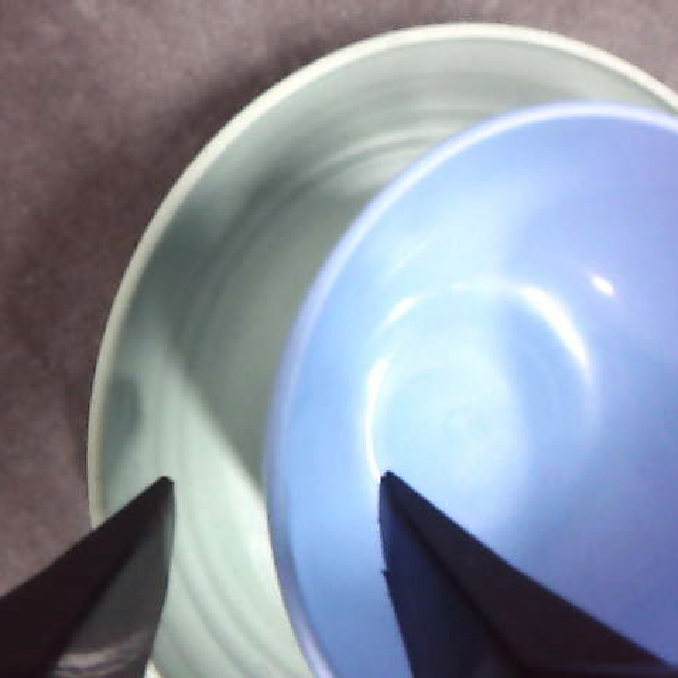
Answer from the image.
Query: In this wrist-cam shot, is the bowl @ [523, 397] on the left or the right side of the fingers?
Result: right
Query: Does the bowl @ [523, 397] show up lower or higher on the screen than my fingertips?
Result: higher
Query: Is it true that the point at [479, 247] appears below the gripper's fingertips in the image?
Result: no
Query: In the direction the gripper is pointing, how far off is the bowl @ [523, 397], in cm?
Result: about 5.4 cm
